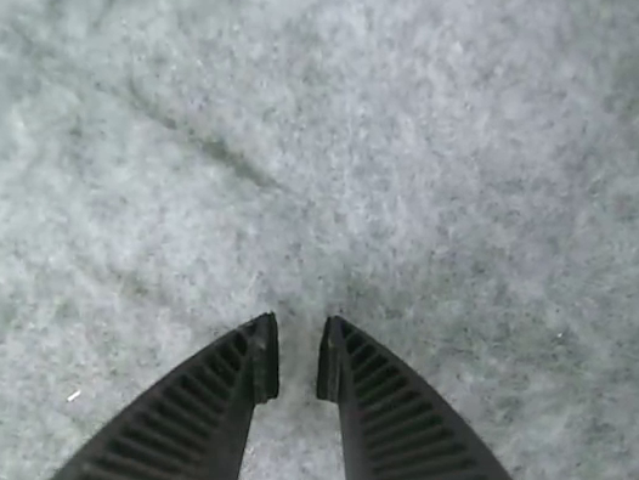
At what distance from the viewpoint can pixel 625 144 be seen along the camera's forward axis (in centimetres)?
13.1

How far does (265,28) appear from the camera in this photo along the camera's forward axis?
0.125 metres

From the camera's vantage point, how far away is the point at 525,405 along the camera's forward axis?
0.137 m

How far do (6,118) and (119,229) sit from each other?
3.5 centimetres

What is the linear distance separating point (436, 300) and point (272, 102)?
0.061 m

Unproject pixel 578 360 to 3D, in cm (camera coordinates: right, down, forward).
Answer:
(6.4, 3.0, 13.6)

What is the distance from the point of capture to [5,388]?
131 millimetres

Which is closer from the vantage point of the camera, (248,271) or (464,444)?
(464,444)

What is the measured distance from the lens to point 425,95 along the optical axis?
128 mm

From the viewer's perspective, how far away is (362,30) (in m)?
0.126

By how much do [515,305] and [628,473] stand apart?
0.053 metres

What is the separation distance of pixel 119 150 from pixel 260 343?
0.055m

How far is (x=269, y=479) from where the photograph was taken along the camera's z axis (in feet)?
0.448

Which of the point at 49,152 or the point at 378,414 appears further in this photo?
the point at 49,152

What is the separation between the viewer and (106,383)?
5.18 inches

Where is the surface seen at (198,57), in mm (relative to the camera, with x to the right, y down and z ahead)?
(-27, -41, 124)

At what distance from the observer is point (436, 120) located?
129 millimetres

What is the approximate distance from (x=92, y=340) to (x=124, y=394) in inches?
0.59

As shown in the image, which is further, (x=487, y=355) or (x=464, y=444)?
(x=487, y=355)

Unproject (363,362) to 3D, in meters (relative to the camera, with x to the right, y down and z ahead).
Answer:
(0.009, 0.026, 0.114)
